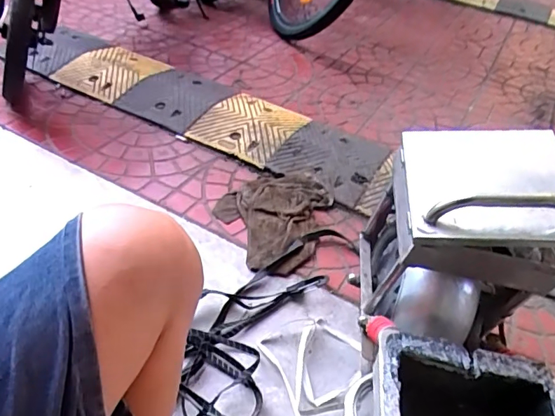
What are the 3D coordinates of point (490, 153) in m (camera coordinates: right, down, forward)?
(0.285, -0.074, 0.633)

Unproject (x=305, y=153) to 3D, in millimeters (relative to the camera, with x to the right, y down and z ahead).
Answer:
(73, -140, 1210)

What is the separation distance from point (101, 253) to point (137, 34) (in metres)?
1.515

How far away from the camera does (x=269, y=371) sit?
790mm

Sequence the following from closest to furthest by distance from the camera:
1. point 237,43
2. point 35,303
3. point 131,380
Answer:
point 35,303
point 131,380
point 237,43

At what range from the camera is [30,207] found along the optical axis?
3.897 ft

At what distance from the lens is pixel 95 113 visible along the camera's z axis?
1.267 m

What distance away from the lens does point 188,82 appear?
4.677 ft

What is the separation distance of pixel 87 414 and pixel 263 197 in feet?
2.390

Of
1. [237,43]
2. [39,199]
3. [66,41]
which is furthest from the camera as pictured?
[237,43]

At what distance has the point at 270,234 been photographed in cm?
97.8

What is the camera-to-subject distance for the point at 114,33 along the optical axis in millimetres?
1674

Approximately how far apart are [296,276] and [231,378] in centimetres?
24.1

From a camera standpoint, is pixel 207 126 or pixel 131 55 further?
pixel 131 55

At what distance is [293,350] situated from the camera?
0.818 metres

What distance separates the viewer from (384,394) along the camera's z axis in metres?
0.497

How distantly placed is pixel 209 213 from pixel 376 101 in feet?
2.635

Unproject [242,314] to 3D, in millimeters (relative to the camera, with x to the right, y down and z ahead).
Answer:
(-65, 194, 853)

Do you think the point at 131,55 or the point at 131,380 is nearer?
the point at 131,380

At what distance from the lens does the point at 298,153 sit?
120.6 cm

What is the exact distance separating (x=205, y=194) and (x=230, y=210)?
0.074 m

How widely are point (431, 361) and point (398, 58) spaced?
154.9 centimetres
